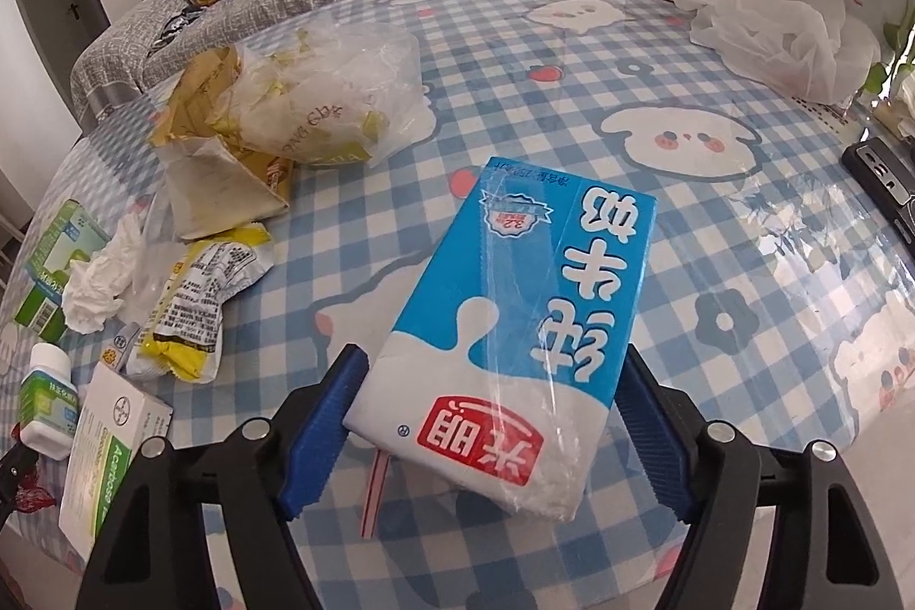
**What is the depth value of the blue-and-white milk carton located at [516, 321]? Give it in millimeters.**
about 106 mm

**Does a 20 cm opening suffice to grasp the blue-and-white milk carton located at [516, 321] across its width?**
yep

